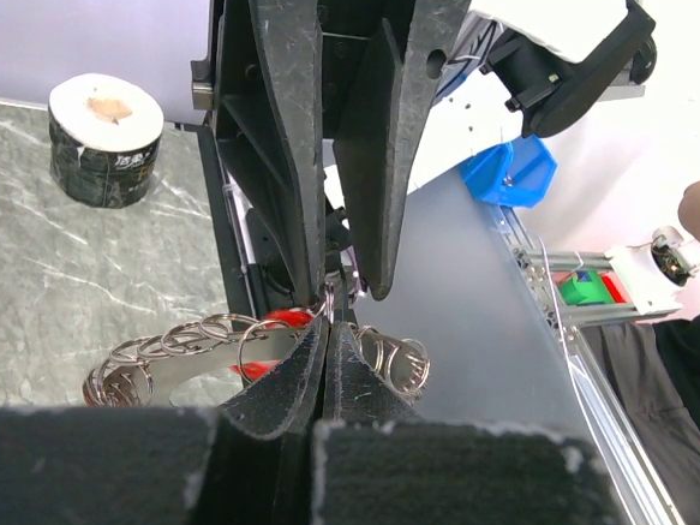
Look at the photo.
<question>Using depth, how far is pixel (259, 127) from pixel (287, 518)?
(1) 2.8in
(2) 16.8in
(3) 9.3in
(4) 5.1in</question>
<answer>(4)</answer>
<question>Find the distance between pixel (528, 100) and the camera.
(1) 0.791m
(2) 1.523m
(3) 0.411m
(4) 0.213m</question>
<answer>(3)</answer>
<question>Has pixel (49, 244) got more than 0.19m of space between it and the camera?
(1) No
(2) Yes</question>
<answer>(2)</answer>
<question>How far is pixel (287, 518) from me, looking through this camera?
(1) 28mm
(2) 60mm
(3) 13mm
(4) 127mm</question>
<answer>(2)</answer>
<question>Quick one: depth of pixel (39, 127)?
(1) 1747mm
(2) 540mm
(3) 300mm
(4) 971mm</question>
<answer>(2)</answer>
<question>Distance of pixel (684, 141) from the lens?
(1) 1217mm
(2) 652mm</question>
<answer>(1)</answer>
